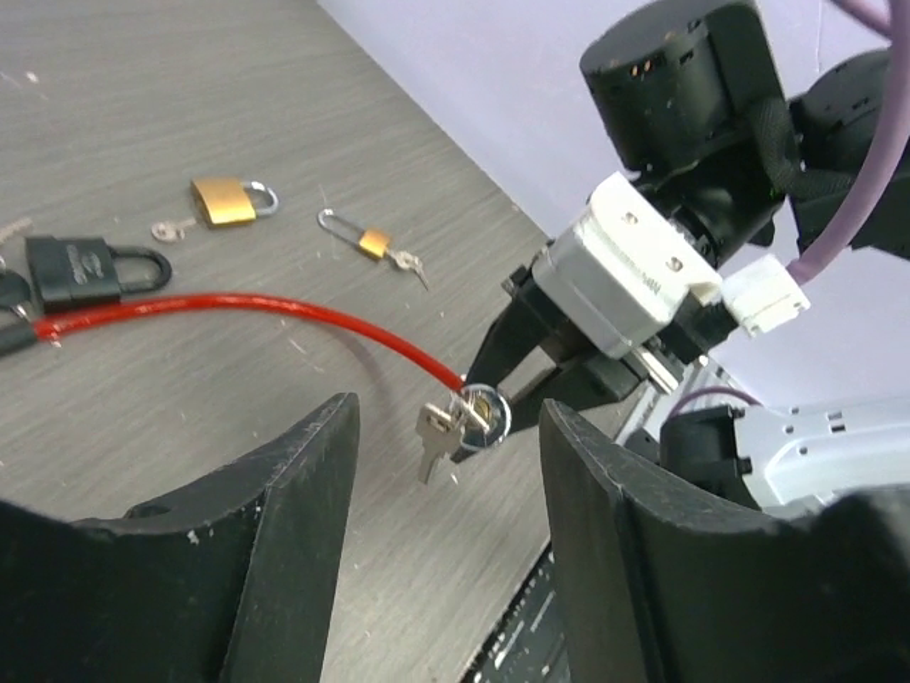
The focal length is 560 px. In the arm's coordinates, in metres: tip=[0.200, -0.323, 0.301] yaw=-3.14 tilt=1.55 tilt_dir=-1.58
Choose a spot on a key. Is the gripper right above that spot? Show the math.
Key: at (437, 426)
Going straight down, the gripper lands at: (246, 616)
Error right in the picture ≈ 0.021 m
Error up in the picture ≈ 0.026 m
Picture right, in the arm's axes = (cos(yaw), sin(yaw)) = (cos(-3.14), sin(-3.14)) = (-1.000, -0.002)
Picture up, in the arm's axes = (-sin(yaw), cos(yaw)) = (0.002, -1.000)
Move = error right · picture right + error up · picture up = 0.021 · (-1.000, -0.002) + 0.026 · (0.002, -1.000) = (-0.021, -0.026) m
Target = tip + move = (0.200, -0.323) + (-0.021, -0.026) = (0.179, -0.349) m
Length of the move = √((-0.021)² + (-0.026)²) = 0.033 m
Lined up (within 0.02 m)? 0.033 ≥ 0.02, so no
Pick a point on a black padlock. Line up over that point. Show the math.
Black padlock: at (74, 273)
Going straight down, the gripper lands at: (246, 616)
Error right in the picture ≈ -0.169 m
Error up in the picture ≈ 0.193 m
Picture right, in the arm's axes = (cos(yaw), sin(yaw)) = (cos(-3.14), sin(-3.14)) = (-1.000, -0.002)
Picture up, in the arm's axes = (-sin(yaw), cos(yaw)) = (0.002, -1.000)
Move = error right · picture right + error up · picture up = -0.169 · (-1.000, -0.002) + 0.193 · (0.002, -1.000) = (0.169, -0.193) m
Target = tip + move = (0.200, -0.323) + (0.169, -0.193) = (0.369, -0.516) m
Length of the move = √(0.169² + (-0.193)²) = 0.257 m
Lined up already (within 0.02 m)? 0.257 ≥ 0.02, so no
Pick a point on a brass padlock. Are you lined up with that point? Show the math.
Brass padlock: at (222, 198)
Going straight down, the gripper lands at: (246, 616)
Error right in the picture ≈ -0.101 m
Error up in the picture ≈ 0.318 m
Picture right, in the arm's axes = (cos(yaw), sin(yaw)) = (cos(-3.14), sin(-3.14)) = (-1.000, -0.002)
Picture up, in the arm's axes = (-sin(yaw), cos(yaw)) = (0.002, -1.000)
Move = error right · picture right + error up · picture up = -0.101 · (-1.000, -0.002) + 0.318 · (0.002, -1.000) = (0.102, -0.318) m
Target = tip + move = (0.200, -0.323) + (0.102, -0.318) = (0.302, -0.641) m
Length of the move = √(0.102² + (-0.318)²) = 0.334 m
Lined up (within 0.02 m)? 0.334 ≥ 0.02, so no
